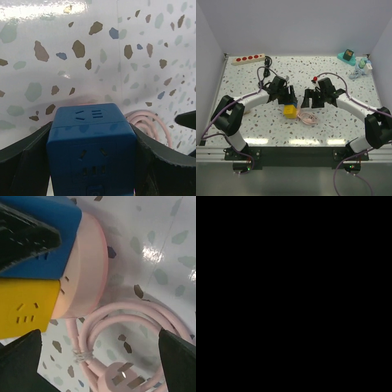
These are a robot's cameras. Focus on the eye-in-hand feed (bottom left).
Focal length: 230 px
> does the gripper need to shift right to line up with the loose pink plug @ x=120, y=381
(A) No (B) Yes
(B) Yes
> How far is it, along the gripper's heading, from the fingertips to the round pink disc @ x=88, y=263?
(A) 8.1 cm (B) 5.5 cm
(B) 5.5 cm
